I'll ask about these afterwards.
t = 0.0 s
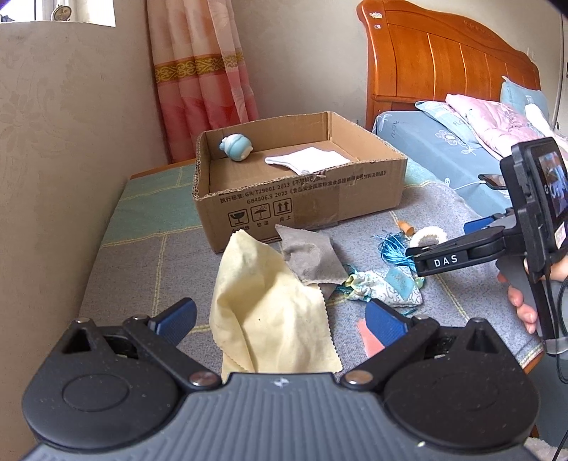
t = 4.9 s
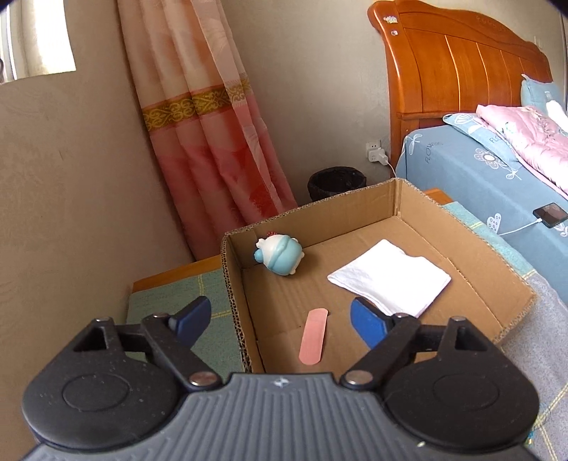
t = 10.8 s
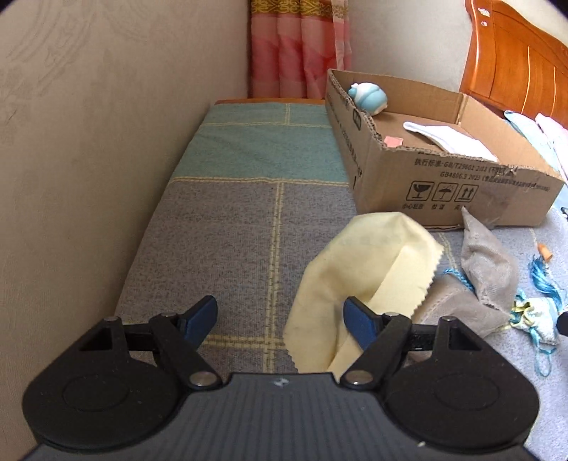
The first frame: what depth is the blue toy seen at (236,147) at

About 16.6 in

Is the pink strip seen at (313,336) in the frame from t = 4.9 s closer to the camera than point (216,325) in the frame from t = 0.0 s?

No

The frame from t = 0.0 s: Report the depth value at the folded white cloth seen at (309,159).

About 16.2 in

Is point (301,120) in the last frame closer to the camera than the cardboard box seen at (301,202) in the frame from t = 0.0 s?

No

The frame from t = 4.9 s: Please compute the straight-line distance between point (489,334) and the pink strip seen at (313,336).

About 7.3 in

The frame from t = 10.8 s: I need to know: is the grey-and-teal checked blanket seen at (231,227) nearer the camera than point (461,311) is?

No

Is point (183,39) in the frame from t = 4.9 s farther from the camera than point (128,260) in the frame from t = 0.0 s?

Yes

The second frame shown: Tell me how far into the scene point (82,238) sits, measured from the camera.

About 10.9 in

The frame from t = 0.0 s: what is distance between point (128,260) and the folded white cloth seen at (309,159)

About 12.1 in

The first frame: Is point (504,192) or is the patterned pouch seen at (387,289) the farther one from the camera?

Point (504,192)

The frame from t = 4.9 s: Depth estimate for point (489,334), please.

About 7.6 in

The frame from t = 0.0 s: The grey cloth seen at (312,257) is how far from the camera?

About 9.5 in

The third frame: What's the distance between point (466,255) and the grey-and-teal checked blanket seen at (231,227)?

About 7.4 in

